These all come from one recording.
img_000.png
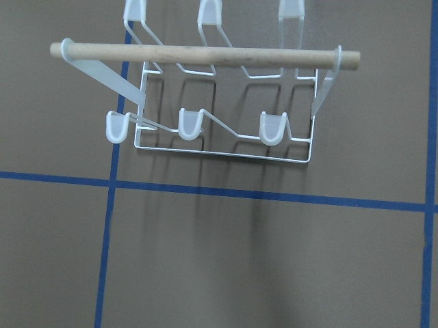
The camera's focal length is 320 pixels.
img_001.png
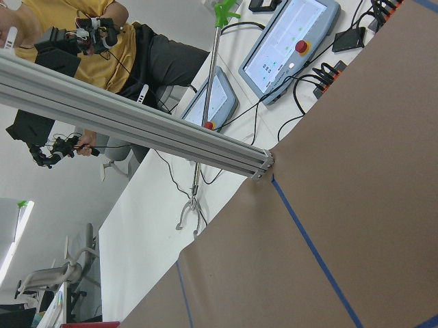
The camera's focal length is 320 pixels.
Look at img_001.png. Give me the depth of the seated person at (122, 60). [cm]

Its depth is about 151.7 cm.

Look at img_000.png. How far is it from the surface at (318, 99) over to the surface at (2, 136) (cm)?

Estimated: 44.8 cm.

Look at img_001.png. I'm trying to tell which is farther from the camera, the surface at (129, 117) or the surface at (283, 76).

The surface at (283, 76) is the more distant one.

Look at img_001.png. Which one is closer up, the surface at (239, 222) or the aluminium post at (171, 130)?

I'd say the aluminium post at (171, 130).

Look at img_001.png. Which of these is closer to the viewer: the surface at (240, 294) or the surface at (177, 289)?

The surface at (240, 294), it seems.

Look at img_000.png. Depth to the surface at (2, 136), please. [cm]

46.8 cm from the camera.

